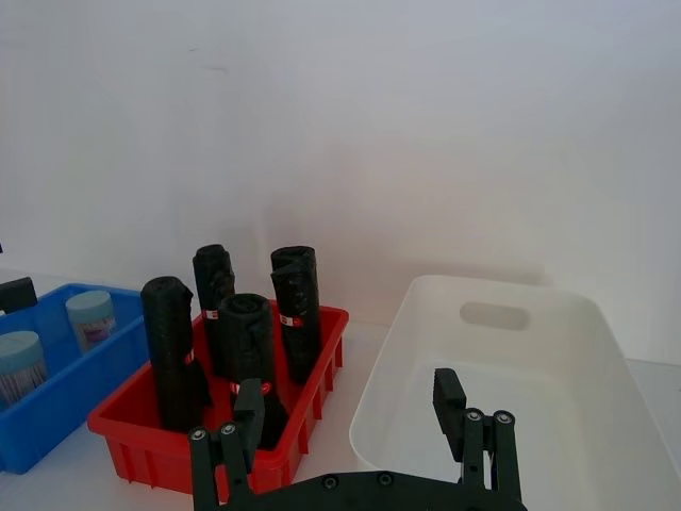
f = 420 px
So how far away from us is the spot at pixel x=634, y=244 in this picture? 487 mm
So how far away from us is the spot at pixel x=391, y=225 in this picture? 564 mm
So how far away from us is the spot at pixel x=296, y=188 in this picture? 584 mm
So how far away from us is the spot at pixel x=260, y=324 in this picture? 330 mm
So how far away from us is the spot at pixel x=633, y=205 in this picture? 473 mm
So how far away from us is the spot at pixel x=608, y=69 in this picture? 434 mm
